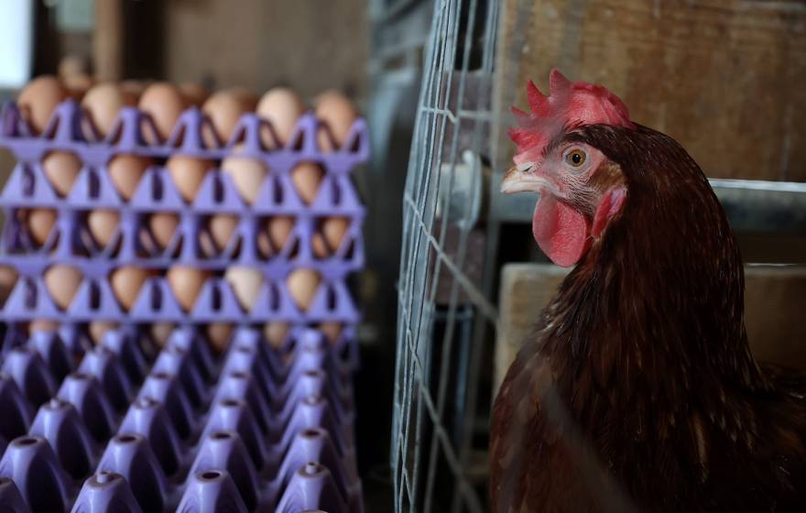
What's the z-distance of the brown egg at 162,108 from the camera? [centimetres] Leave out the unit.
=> 79.9
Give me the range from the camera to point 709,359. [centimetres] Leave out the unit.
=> 33.3
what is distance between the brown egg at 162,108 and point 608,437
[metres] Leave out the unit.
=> 0.568
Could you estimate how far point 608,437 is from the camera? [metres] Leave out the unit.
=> 0.332
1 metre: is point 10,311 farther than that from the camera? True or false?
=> False.
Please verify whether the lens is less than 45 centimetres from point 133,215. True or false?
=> False.
